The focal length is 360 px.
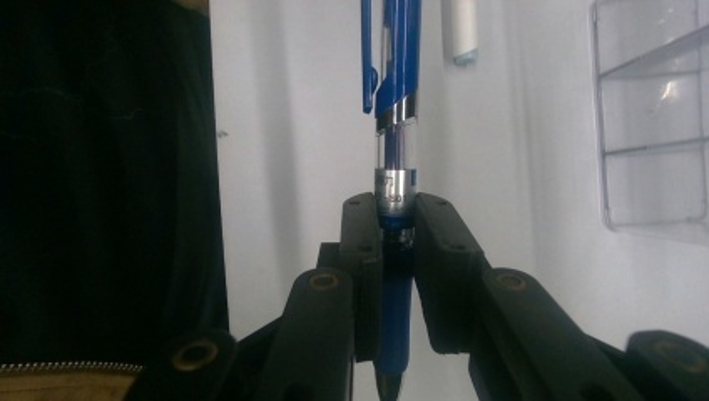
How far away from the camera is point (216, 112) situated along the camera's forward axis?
0.191 m

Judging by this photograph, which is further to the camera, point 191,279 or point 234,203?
point 191,279

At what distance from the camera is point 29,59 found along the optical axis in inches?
6.92

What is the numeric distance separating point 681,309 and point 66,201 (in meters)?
0.335

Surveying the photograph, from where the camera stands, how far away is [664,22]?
0.645 ft

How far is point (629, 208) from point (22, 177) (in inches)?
12.24

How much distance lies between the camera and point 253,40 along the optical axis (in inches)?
7.47

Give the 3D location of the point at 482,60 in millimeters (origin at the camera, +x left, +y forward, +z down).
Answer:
(-69, 194, -75)

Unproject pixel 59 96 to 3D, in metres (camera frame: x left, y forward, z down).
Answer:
(0.149, 0.183, -0.053)

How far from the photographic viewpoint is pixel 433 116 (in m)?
0.194

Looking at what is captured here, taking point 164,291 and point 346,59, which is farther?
point 164,291

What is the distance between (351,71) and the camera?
192 millimetres

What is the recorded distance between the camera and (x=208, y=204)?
0.695 feet

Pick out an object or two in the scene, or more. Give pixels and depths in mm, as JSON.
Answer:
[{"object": "pen", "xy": [393, 84], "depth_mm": 80}]

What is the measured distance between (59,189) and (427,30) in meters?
0.206

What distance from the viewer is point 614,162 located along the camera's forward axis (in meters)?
0.198

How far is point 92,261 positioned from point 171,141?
7.7 cm
